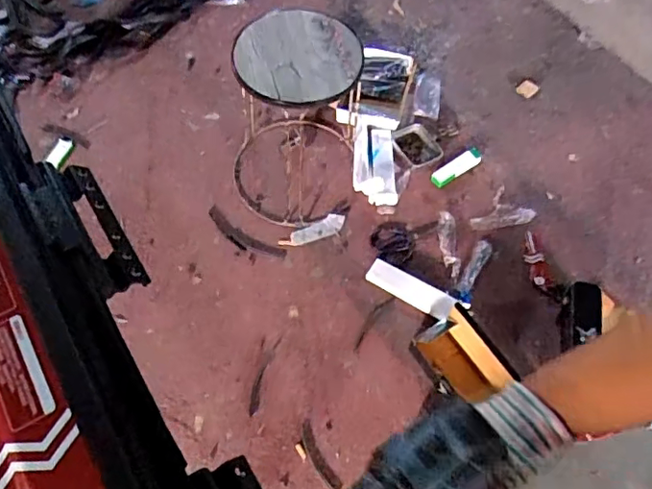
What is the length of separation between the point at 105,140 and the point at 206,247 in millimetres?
570

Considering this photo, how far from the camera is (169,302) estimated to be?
1467mm

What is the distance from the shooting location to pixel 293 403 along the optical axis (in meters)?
1.322

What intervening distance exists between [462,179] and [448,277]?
36.8 centimetres

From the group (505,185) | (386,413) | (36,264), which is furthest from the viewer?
(505,185)

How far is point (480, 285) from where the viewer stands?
1504 millimetres

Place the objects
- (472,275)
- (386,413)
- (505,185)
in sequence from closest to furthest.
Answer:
(386,413)
(472,275)
(505,185)

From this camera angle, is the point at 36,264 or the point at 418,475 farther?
the point at 36,264

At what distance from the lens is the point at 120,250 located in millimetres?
508

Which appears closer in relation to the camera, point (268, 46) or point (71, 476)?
point (71, 476)

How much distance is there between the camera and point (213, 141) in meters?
1.780

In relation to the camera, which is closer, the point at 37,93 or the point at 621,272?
the point at 621,272

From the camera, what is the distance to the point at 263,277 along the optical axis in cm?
150.5

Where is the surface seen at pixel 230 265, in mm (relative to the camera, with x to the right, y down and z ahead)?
(-259, 57, 1520)

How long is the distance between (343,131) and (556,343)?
88.4 centimetres

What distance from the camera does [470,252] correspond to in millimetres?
1546

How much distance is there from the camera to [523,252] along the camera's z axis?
61.07 inches

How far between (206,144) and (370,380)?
3.010 ft

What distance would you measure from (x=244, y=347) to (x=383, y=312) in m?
0.366

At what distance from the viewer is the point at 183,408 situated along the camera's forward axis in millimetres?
1332

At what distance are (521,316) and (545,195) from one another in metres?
0.419

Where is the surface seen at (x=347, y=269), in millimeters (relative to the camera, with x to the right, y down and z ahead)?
(57, 68, 1528)

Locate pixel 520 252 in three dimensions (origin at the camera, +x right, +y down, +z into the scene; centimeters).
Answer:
(53.5, 2.1, 155.2)
